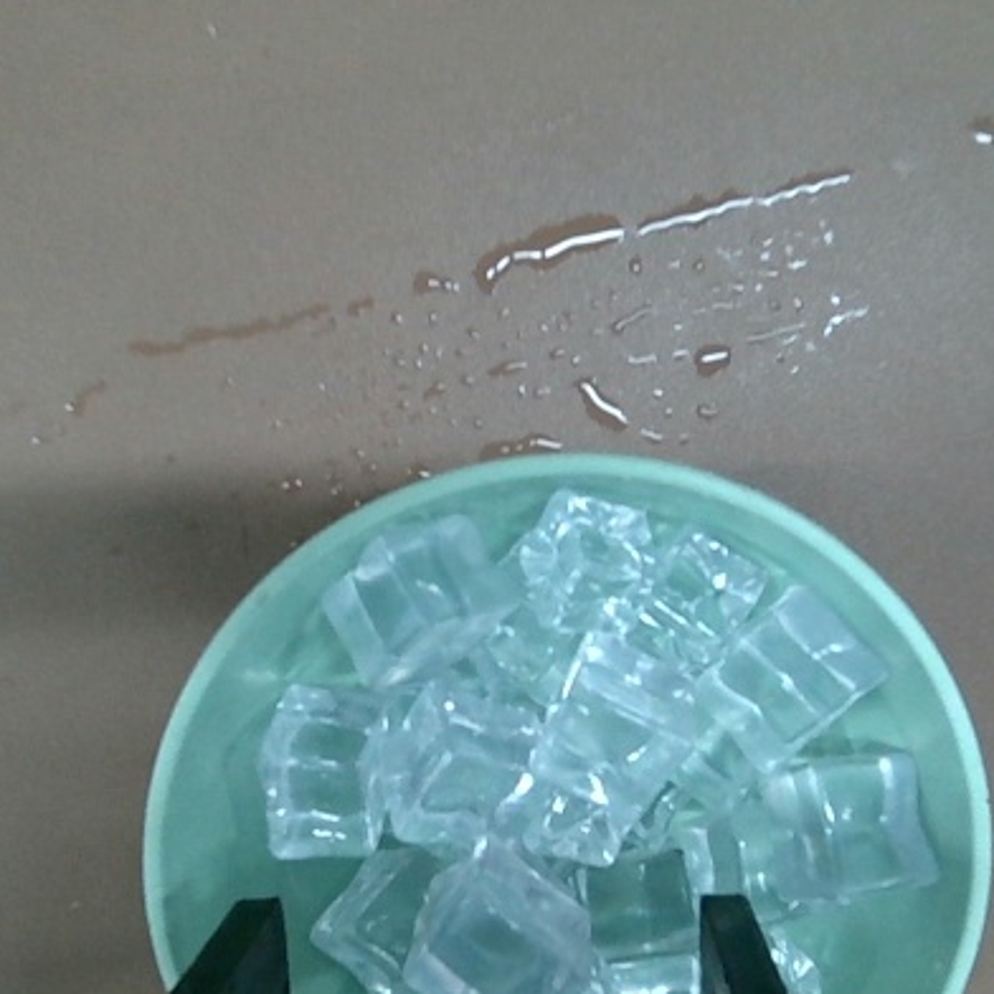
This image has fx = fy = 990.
Operator: For alignment with the green bowl located at (896, 954), is a left correction of the hand required? True or false?
Robot: False
Operator: Figure out the distance from the fingertips to the ice located at (424, 594). Give it in meters.
Robot: 0.058 m
